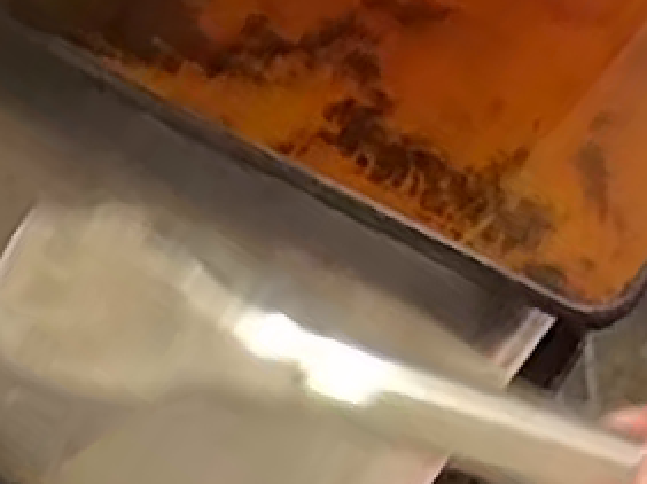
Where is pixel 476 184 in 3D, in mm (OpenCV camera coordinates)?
(91, -34, 814)

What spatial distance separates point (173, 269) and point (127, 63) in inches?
21.81

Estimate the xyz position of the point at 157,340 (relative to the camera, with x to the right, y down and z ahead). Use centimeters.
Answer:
(-4.6, 2.8, 39.8)

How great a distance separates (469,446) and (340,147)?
0.476 meters

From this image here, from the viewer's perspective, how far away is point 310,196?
2.756ft

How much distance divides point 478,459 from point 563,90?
498mm

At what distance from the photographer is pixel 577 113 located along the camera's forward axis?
0.836 meters

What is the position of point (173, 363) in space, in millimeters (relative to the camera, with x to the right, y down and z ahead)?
(-42, 34, 399)

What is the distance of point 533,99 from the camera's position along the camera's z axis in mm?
847

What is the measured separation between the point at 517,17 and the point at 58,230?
552 mm

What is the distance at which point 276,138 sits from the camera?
85.6 centimetres

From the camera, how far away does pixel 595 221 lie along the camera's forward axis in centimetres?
77.1

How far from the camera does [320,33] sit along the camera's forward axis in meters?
0.919

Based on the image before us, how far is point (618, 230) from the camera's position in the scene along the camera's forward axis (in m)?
0.759

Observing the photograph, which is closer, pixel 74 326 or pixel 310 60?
pixel 74 326

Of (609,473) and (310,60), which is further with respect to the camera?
(310,60)

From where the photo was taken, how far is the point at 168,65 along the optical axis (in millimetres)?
920

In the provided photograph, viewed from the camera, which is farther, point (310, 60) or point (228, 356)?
point (310, 60)

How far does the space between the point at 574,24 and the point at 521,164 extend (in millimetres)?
125

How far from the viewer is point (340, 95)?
2.887ft

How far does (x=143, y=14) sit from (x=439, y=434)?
618mm
